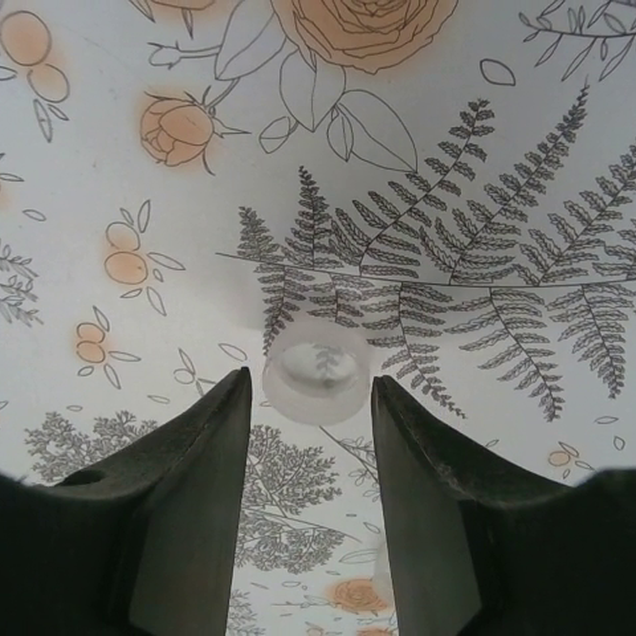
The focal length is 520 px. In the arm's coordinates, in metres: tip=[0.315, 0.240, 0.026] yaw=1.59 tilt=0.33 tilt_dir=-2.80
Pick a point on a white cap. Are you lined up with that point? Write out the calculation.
White cap: at (314, 361)
Going straight down, the gripper lands at: (316, 349)
Gap right in the picture ≈ -0.001 m
Gap up in the picture ≈ -0.004 m
Picture right, in the arm's axes = (cos(yaw), sin(yaw)) = (cos(1.59), sin(1.59)) = (-0.019, 1.000)
Picture up, in the arm's axes = (-sin(yaw), cos(yaw)) = (-1.000, -0.019)
Move = gap right * picture right + gap up * picture up = -0.001 * (-0.019, 1.000) + (-0.004) * (-1.000, -0.019) = (0.004, -0.001) m
Target = tip + move = (0.315, 0.240) + (0.004, -0.001) = (0.319, 0.239) m
Length of the move = sqrt(0.004^2 + (-0.001)^2) = 0.004 m
Lined up (within 0.02 m)? 0.004 < 0.02, so yes
